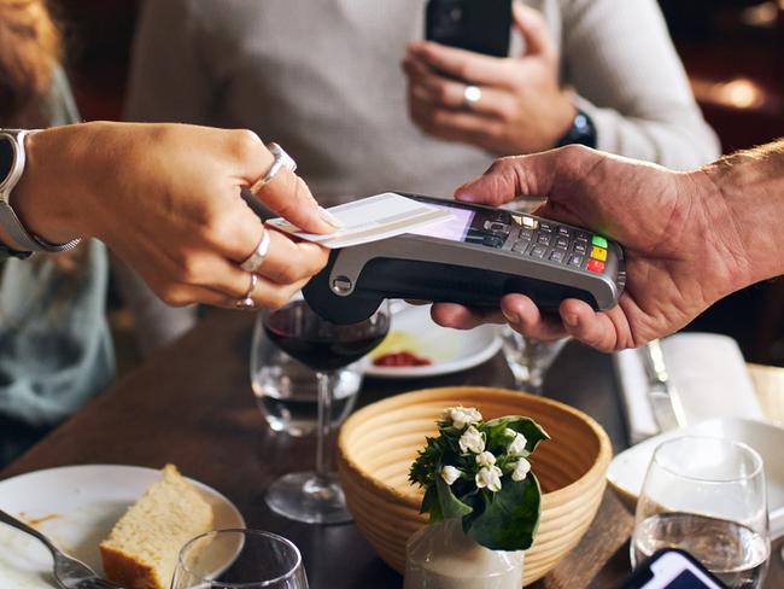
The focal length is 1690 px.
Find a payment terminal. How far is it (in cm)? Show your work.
Pixel: (472, 266)
Endpoints: (303, 290), (621, 254)
Span in the image = √((621 - 303)² + (290 - 254)²) = 320 px
Physical span ≈ 17.4 cm
Depth = focal length · physical span / span in the image = 1690 · 17.4 / 320 = 91.9 cm
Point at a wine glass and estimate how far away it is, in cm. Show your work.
Pixel: (325, 361)
Endpoints: (308, 523), (327, 322)
Span in the image = √((327 - 308)² + (523 - 322)²) = 202 px
Physical span ≈ 11.9 cm
Depth = focal length · physical span / span in the image = 1690 · 11.9 / 202 = 99.6 cm
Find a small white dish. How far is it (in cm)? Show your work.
Pixel: (432, 345)
Endpoints: (370, 353), (499, 343)
Span in the image = √((499 - 370)² + (353 - 343)²) = 129 px
Physical span ≈ 9.4 cm
Depth = focal length · physical span / span in the image = 1690 · 9.4 / 129 = 123.1 cm
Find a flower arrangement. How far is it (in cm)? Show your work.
Pixel: (483, 477)
Endpoints: (446, 409), (522, 549)
Span in the image = √((522 - 446)² + (549 - 409)²) = 159 px
Physical span ≈ 7.6 cm
Depth = focal length · physical span / span in the image = 1690 · 7.6 / 159 = 80.8 cm
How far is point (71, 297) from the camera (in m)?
1.328
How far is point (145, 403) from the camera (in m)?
1.122
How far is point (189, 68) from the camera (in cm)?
164.4
